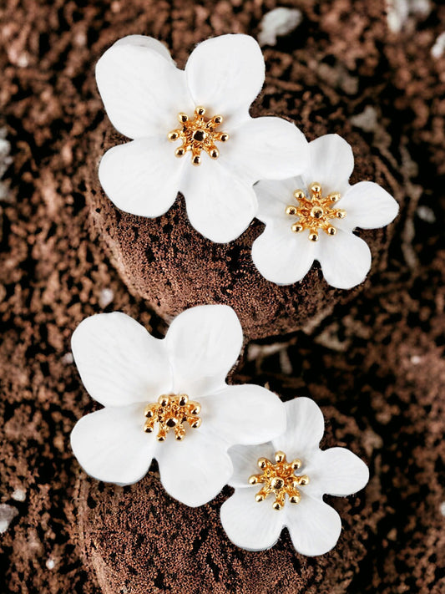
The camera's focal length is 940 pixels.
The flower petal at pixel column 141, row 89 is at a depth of 0.122 m.
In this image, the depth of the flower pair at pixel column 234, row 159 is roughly 0.125 m.
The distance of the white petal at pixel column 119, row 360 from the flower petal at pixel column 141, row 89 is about 0.035 m.
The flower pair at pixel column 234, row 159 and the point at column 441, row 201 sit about 0.045 m from each other.
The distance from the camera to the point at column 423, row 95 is 0.155 m.
